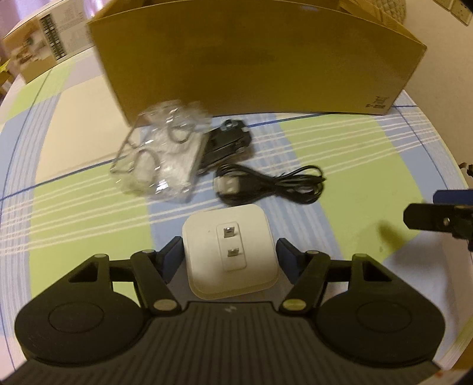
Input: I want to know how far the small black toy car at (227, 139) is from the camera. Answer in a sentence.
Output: The small black toy car at (227, 139) sits 18.6cm from the camera.
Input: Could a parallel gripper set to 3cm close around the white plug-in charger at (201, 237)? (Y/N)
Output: N
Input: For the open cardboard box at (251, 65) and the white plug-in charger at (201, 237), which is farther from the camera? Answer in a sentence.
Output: In this photo, of the open cardboard box at (251, 65) and the white plug-in charger at (201, 237), the more distant one is the open cardboard box.
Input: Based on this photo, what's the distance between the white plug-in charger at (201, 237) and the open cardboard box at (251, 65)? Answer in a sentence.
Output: Measured point to point, the white plug-in charger at (201, 237) and the open cardboard box at (251, 65) are 14.3cm apart.
